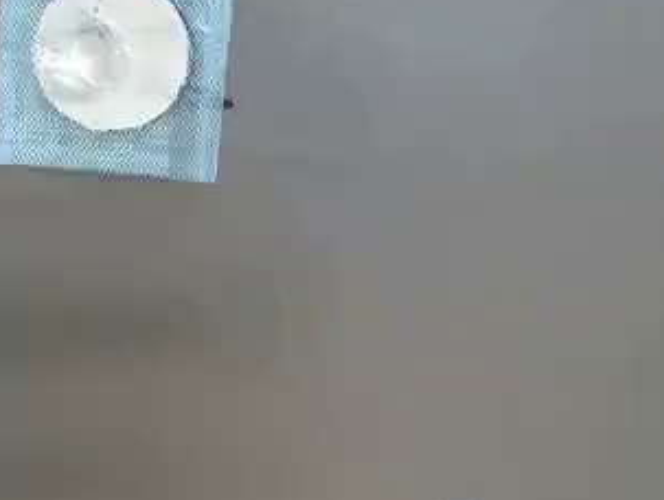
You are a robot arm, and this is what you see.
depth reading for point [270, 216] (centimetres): 59.6
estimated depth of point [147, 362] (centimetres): 61.0
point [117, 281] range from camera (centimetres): 59.6
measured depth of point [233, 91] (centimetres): 57.6
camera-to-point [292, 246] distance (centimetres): 60.2
